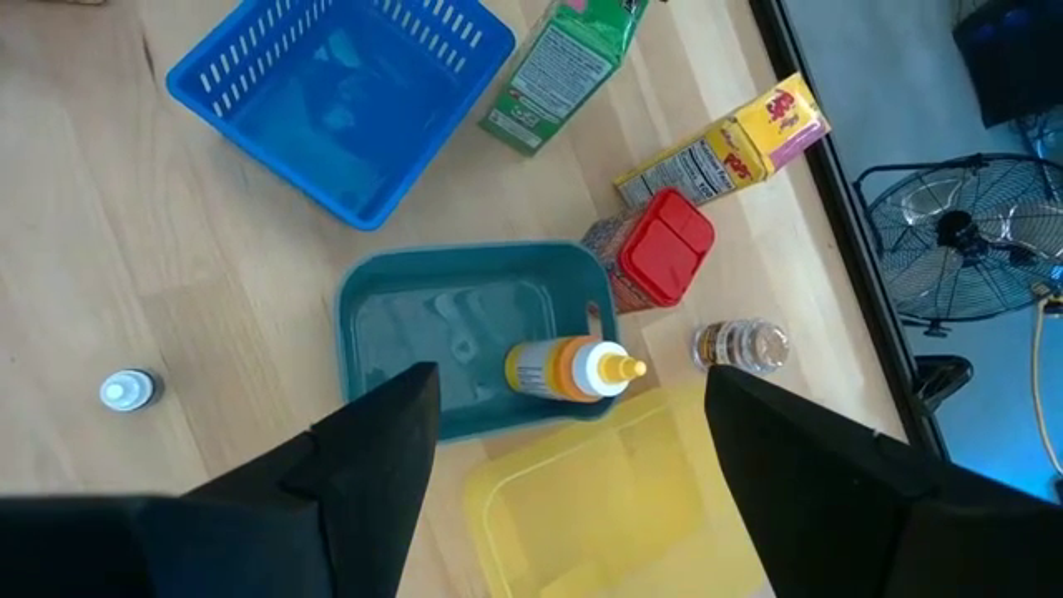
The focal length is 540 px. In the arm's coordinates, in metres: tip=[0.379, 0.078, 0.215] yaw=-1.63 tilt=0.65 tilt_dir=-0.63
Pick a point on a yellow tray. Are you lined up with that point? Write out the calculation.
Yellow tray: pixel (603, 512)
Where the gripper would land if lowered vertically: (398, 388)
Offset right in the picture ≈ 0.141 m
Offset up in the picture ≈ -0.082 m
Picture right, in the arm's axes = (cos(yaw), sin(yaw)) = (cos(-1.63), sin(-1.63)) = (-0.059, -0.998)
Picture up, in the arm's axes = (-sin(yaw), cos(yaw)) = (0.998, -0.059)
Move = offset right × picture right + offset up × picture up = 0.141 × (-0.059, -0.998) + (-0.082) × (0.998, -0.059) = (-0.090, -0.136) m
Target = tip + move = (0.379, 0.078) + (-0.090, -0.136) = (0.289, -0.058) m
Length of the move = √((-0.090)² + (-0.136)²) = 0.163 m
Lined up (within 0.02 m)? 0.163 ≥ 0.02, so no
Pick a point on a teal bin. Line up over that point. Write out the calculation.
Teal bin: pixel (444, 304)
Where the gripper would land if lowered vertically: (398, 388)
Offset right in the picture ≈ 0.025 m
Offset up in the picture ≈ 0.052 m
Picture right, in the arm's axes = (cos(yaw), sin(yaw)) = (cos(-1.63), sin(-1.63)) = (-0.059, -0.998)
Picture up, in the arm's axes = (-sin(yaw), cos(yaw)) = (0.998, -0.059)
Move = offset right × picture right + offset up × picture up = 0.025 × (-0.059, -0.998) + 0.052 × (0.998, -0.059) = (0.050, -0.028) m
Target = tip + move = (0.379, 0.078) + (0.050, -0.028) = (0.429, 0.050) m
Length of the move = √(0.050² + (-0.028)²) = 0.057 m
Lined up already (within 0.02 m)? 0.057 ≥ 0.02, so no
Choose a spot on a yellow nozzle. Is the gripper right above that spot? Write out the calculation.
Yellow nozzle: pixel (622, 367)
Where the gripper would land if lowered vertically: (398, 388)
Offset right in the picture ≈ 0.088 m
Offset up in the picture ≈ 0.010 m
Picture right, in the arm's axes = (cos(yaw), sin(yaw)) = (cos(-1.63), sin(-1.63)) = (-0.059, -0.998)
Picture up, in the arm's axes = (-sin(yaw), cos(yaw)) = (0.998, -0.059)
Move = offset right × picture right + offset up × picture up = 0.088 × (-0.059, -0.998) + 0.010 × (0.998, -0.059) = (0.005, -0.088) m
Target = tip + move = (0.379, 0.078) + (0.005, -0.088) = (0.384, -0.010) m
Length of the move = √(0.005² + (-0.088)²) = 0.088 m
Lined up (within 0.02 m)? 0.088 ≥ 0.02, so no
